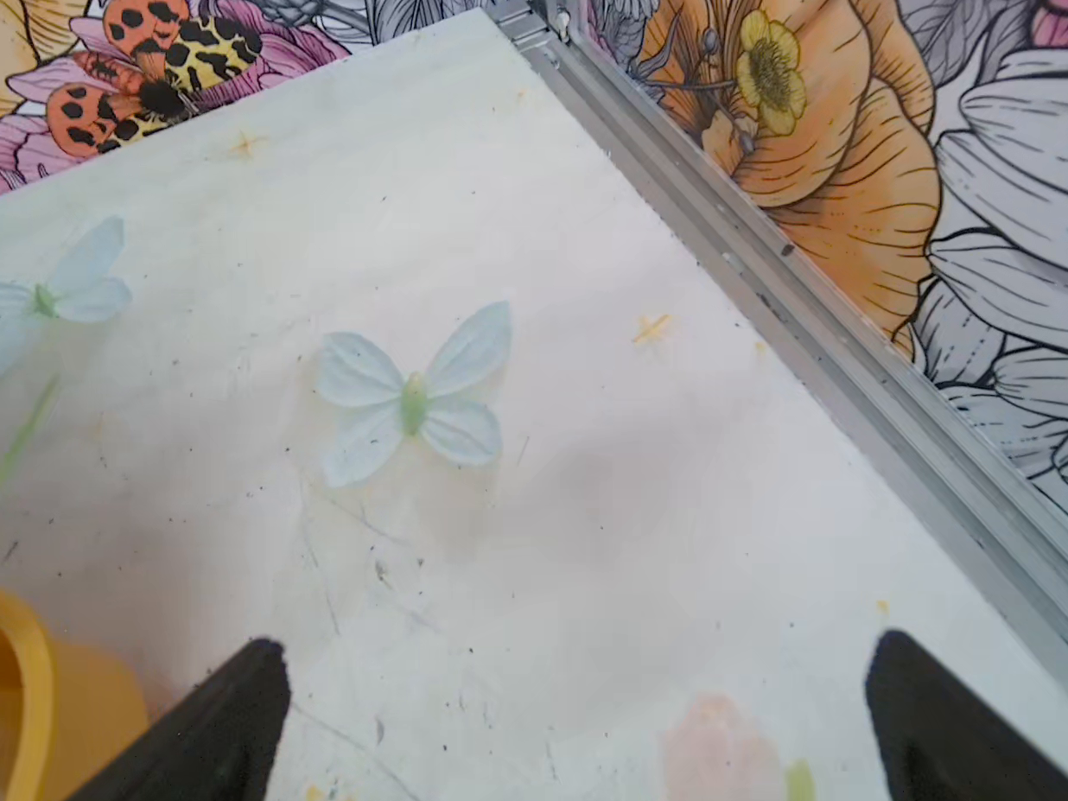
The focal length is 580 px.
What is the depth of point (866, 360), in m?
0.31
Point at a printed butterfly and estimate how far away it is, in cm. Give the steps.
Position in the image: (191, 50)
Edge pixels: (57, 141), (198, 17)
Size in the image = √((198 − 57)² + (141 − 17)²) = 188 px
True size ≈ 13.5 cm
Distance = focal length × true size / size in the image = 580 × 13.5 / 188 = 41.6 cm
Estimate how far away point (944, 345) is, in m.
0.30
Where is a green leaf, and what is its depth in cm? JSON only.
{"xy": [802, 788], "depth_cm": 19.8}
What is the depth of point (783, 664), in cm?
21.8
